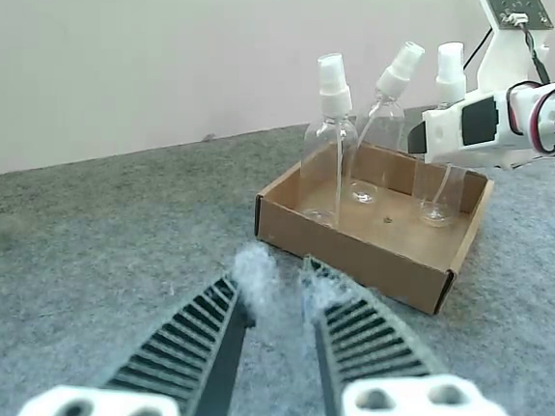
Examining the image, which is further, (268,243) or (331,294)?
(268,243)

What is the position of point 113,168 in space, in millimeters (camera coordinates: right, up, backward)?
(-165, 40, -437)

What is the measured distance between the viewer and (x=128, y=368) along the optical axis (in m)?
0.09

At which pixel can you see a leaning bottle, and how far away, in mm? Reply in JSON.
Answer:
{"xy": [381, 132], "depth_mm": 383}

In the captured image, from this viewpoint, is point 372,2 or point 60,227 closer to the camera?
point 60,227

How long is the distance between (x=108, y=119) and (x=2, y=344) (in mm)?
252

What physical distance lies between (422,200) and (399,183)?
0.138 ft

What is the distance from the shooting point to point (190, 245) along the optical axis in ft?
1.13

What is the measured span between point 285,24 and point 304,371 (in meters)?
0.38

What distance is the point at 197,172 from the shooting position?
17.43 inches

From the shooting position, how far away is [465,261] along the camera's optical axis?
13.92 inches

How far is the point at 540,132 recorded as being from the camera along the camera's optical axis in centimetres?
24.1

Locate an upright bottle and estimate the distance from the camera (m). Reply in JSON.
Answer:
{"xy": [334, 154], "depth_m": 0.338}

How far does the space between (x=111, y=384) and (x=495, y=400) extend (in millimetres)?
238

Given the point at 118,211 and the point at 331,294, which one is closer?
the point at 331,294

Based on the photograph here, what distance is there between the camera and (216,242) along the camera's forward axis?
13.80 inches

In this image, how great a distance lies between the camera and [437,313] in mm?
300

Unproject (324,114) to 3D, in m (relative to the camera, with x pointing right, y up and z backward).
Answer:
(0.035, 0.069, -0.322)

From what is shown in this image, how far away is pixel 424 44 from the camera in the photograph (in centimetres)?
60.5
